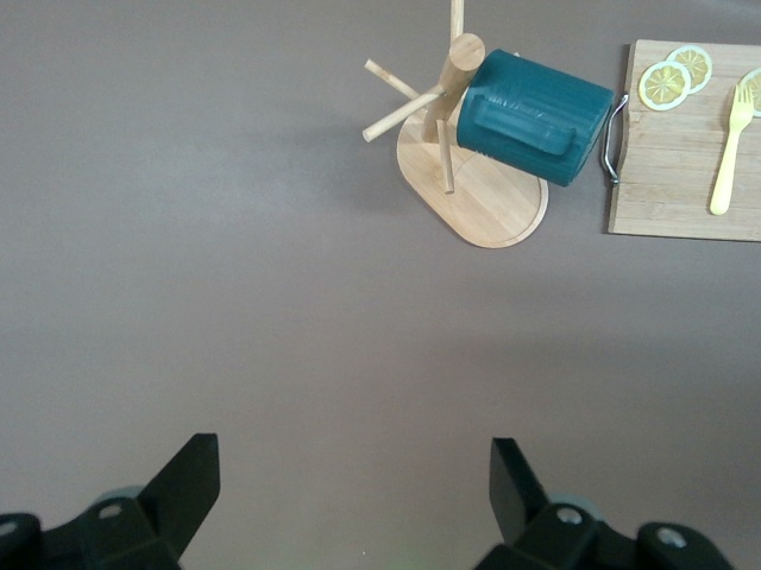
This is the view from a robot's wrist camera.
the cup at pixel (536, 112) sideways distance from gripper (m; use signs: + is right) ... +0.118
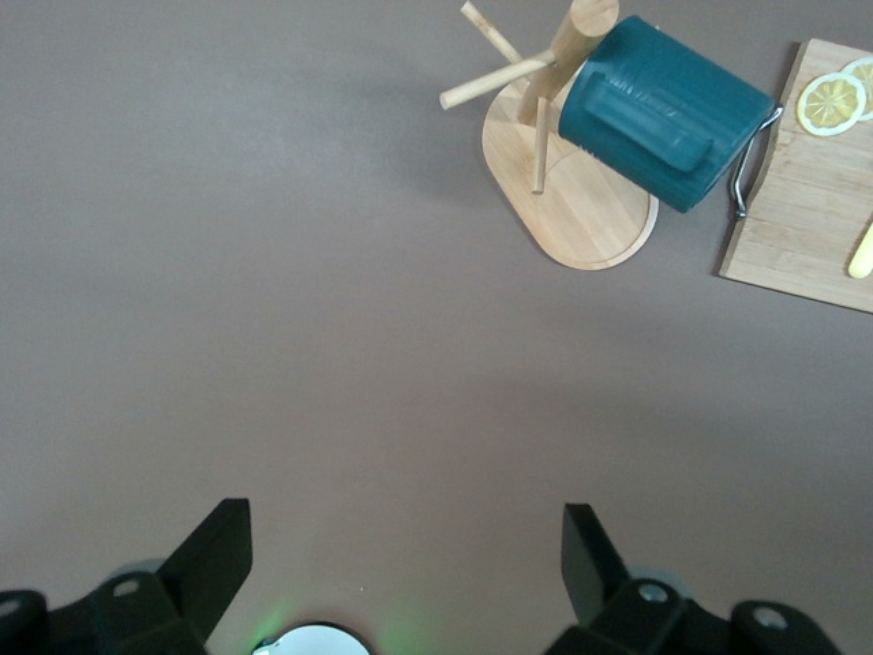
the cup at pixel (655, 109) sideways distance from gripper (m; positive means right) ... +0.126
